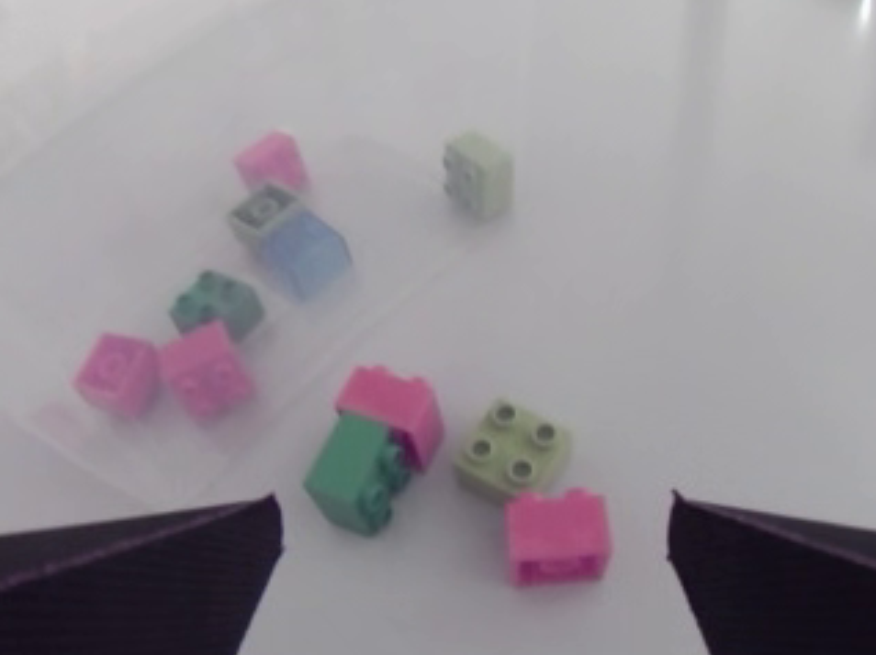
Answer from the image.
Prompt: Let's figure out how wide the green brick at (513, 455) is.
(A) 2.1 cm
(B) 5.0 cm
(C) 3.2 cm
(D) 1.4 cm
Response: (C) 3.2 cm

Prompt: Depth estimate for the green brick at (513, 455), please.
(A) 30.3 cm
(B) 21.3 cm
Response: (B) 21.3 cm

